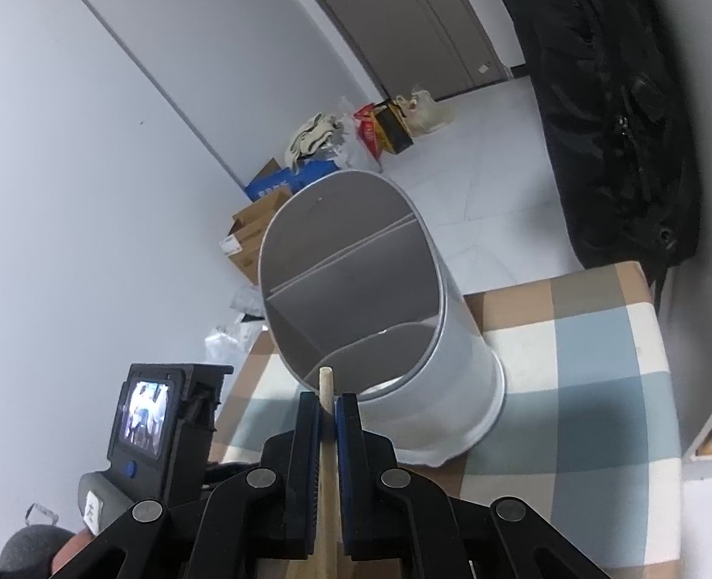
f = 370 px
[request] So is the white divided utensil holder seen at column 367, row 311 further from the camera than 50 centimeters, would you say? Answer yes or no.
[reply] No.
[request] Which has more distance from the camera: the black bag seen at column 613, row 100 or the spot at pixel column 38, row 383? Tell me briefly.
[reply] The more distant is the spot at pixel column 38, row 383.
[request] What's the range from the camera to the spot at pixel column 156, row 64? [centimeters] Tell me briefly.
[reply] Somewhere near 108 centimeters.
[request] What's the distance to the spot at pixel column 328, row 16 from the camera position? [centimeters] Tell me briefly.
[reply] Estimated at 194 centimeters.
